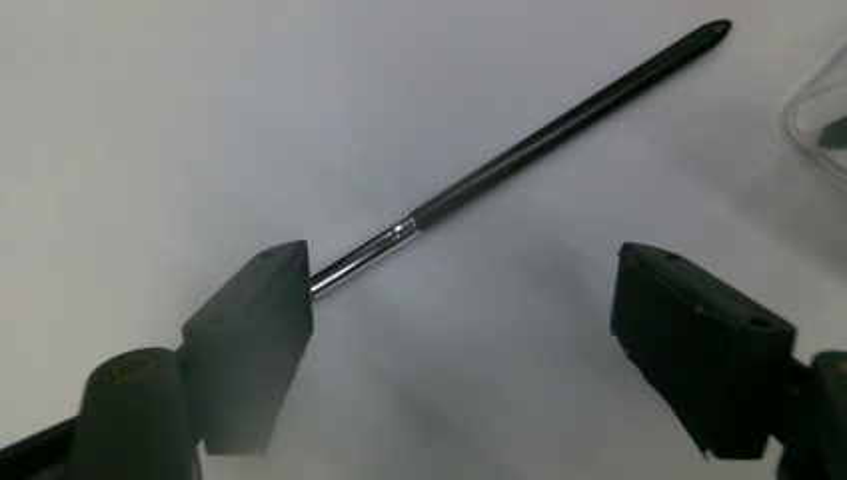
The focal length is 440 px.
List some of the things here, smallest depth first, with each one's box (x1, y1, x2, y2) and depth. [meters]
- clear plastic container: [781, 40, 847, 188], 0.114 m
- black paintbrush: [312, 20, 731, 298], 0.118 m

